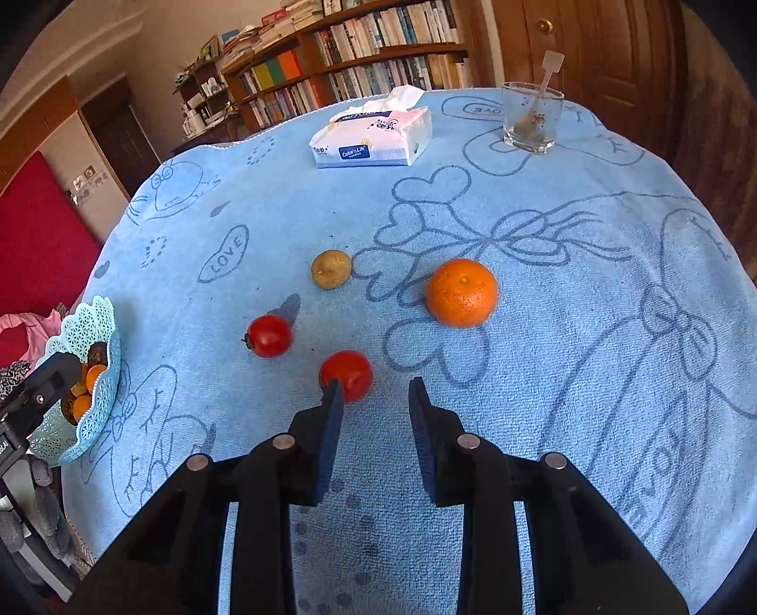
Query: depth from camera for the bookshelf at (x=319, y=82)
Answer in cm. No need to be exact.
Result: 114 cm.
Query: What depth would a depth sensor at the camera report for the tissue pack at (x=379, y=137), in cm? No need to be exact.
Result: 26 cm.
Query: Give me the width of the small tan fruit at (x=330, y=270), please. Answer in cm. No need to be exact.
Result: 3 cm.
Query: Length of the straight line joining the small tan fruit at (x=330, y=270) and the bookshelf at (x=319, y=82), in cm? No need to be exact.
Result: 152 cm.
